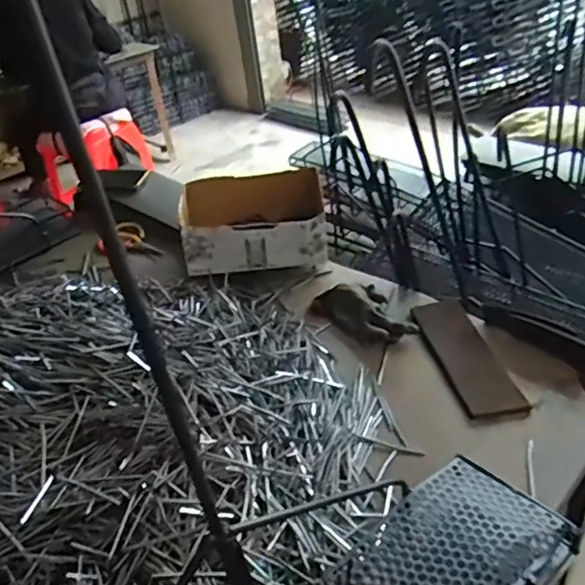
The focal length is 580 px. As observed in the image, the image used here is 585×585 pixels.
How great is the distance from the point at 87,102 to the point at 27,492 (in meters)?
1.746

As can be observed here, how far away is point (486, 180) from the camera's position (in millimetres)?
1571

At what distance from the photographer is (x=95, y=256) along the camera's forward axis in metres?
1.271

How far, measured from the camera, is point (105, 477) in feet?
2.332

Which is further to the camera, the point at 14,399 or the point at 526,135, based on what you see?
the point at 526,135

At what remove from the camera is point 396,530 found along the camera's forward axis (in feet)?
1.969

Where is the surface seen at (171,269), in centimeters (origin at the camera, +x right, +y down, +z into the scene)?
(-24.4, -4.6, 117.1)

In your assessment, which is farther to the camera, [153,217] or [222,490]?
[153,217]

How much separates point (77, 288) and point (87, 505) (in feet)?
1.356

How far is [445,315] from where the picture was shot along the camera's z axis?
96.2cm

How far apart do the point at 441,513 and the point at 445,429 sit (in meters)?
0.201

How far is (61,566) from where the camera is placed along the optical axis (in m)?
0.653

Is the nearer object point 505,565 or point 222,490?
point 505,565

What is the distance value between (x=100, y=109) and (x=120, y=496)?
1787 millimetres

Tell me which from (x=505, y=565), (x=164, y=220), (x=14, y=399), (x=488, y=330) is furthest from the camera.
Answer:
(x=164, y=220)

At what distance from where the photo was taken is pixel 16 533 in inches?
27.04

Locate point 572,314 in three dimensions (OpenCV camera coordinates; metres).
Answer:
(0.528, 0.042, 1.098)

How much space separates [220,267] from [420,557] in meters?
0.657

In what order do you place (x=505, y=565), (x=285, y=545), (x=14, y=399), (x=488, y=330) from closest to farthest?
(x=505, y=565), (x=285, y=545), (x=14, y=399), (x=488, y=330)

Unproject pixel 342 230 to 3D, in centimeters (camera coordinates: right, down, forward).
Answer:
(17.6, -21.7, 203.4)

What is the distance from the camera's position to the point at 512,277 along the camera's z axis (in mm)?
1153

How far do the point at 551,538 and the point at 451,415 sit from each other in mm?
252

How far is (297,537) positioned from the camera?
2.178 ft
